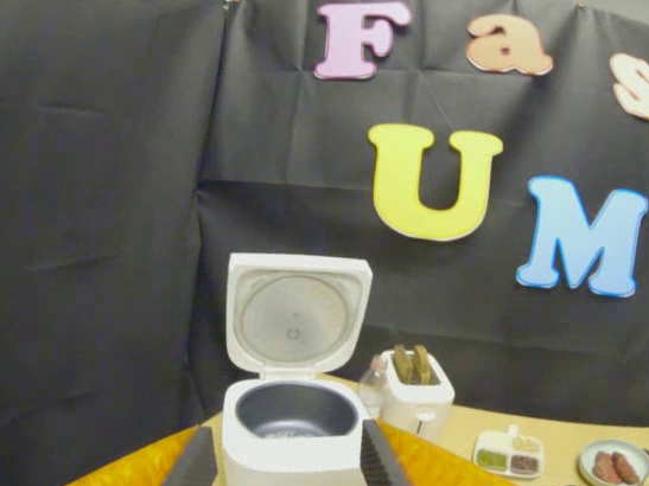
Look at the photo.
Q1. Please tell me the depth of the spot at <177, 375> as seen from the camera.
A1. The image puts the spot at <177, 375> at a depth of 1109 millimetres.

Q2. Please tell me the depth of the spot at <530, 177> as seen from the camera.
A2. The image puts the spot at <530, 177> at a depth of 888 millimetres.

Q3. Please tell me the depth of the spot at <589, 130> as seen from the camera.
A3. The image puts the spot at <589, 130> at a depth of 804 millimetres.

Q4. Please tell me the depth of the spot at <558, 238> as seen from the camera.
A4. The image puts the spot at <558, 238> at a depth of 860 millimetres.

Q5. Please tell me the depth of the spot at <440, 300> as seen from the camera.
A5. The image puts the spot at <440, 300> at a depth of 1003 millimetres.

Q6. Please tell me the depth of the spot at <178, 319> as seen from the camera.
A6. The image puts the spot at <178, 319> at a depth of 1119 millimetres.

